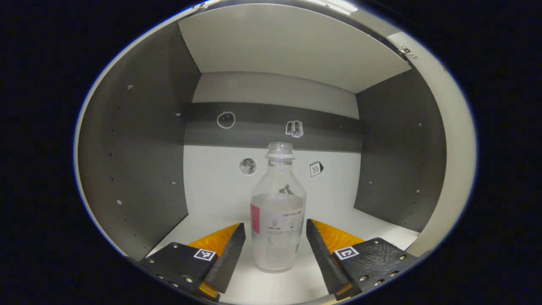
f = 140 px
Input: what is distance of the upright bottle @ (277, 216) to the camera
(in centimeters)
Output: 12.1 centimeters
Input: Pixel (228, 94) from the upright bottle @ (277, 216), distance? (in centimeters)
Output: 32.1 centimeters
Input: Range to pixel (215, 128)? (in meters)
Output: 0.294 meters
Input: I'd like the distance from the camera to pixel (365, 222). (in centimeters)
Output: 25.7 centimeters
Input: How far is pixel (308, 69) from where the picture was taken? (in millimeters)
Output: 288 millimeters
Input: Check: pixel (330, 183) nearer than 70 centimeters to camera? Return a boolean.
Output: true
